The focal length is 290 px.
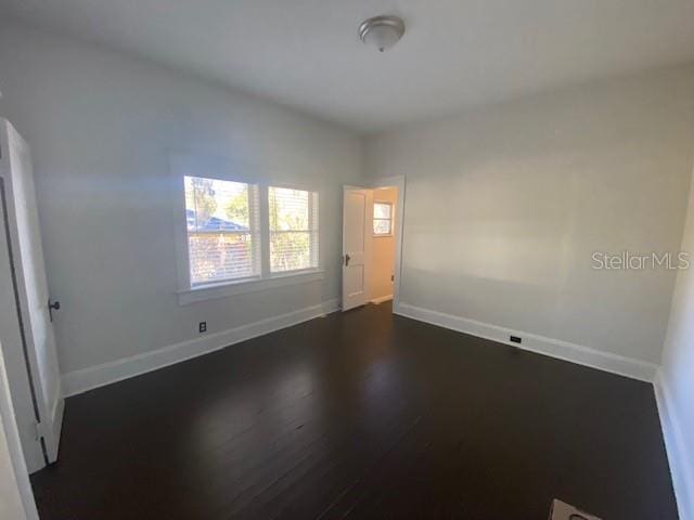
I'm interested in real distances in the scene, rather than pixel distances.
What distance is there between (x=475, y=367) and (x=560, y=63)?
2.97 meters

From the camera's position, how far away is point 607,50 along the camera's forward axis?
7.73 feet

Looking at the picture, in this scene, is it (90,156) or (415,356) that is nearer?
(90,156)

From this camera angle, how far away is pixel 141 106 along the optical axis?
2617 millimetres

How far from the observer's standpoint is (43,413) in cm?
173

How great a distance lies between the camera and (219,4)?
191 centimetres

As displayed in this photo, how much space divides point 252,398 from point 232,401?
0.15 meters

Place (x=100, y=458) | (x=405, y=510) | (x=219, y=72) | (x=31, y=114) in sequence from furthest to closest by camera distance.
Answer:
(x=219, y=72) → (x=31, y=114) → (x=100, y=458) → (x=405, y=510)

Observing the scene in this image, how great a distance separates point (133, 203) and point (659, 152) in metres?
4.83

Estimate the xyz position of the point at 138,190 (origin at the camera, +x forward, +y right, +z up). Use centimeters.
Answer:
(266, -191, 64)

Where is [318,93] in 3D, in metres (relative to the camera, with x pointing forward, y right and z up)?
(3.28, -0.33, 1.88)

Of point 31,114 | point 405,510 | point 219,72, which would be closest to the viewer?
point 405,510

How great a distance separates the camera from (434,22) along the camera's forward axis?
6.74 feet

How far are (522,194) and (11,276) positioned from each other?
14.4 feet

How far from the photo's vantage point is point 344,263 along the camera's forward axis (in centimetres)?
474

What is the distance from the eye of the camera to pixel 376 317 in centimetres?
461

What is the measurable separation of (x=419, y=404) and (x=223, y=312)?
92.2 inches

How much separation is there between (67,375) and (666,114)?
568 centimetres

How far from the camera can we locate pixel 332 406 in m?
2.36

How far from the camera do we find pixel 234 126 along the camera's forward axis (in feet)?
10.7

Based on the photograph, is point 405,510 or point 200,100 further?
point 200,100

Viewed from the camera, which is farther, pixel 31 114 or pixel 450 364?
pixel 450 364

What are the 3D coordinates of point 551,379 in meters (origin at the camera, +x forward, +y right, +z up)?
(2.82, 1.99, -1.17)
